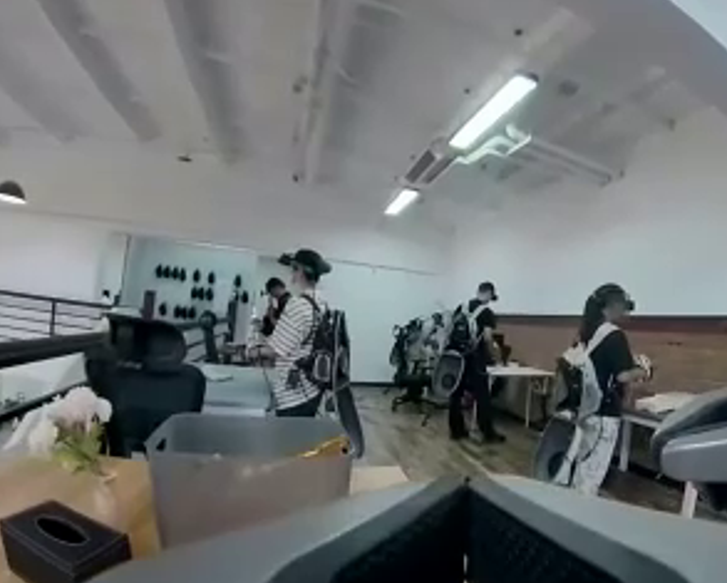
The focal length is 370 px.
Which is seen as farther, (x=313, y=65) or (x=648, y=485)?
(x=313, y=65)

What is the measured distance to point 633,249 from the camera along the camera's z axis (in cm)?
279.8

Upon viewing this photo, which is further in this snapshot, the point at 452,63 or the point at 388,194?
the point at 388,194

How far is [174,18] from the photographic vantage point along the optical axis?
9.175 ft

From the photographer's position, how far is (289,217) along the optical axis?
6.149 metres

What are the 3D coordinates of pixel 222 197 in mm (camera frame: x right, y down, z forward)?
(-2332, -1519, 6080)

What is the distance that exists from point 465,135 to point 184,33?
9.045 feet

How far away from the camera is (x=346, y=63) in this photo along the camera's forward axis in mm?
3240

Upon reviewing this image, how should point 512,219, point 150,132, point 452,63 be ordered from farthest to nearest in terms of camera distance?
point 150,132
point 512,219
point 452,63

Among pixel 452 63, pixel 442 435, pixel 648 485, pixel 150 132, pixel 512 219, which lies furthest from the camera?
pixel 150 132

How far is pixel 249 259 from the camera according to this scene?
20.941ft

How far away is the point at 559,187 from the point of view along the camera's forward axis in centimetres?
385.6

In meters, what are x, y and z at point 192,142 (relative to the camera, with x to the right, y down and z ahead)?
(-2.806, -2.352, 5.795)

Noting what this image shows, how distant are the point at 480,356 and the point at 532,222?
72.56 inches

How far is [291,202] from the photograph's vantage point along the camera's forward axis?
614.4 centimetres

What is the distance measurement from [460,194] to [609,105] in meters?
2.808

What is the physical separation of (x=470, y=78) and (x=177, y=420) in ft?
11.328

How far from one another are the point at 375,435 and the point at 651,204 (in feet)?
11.253

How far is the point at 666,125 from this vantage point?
2409 millimetres

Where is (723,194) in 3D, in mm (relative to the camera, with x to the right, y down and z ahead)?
(2634, -766, 1947)

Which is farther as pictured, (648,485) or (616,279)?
(616,279)

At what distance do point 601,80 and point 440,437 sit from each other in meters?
3.617

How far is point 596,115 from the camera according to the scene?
2.705m
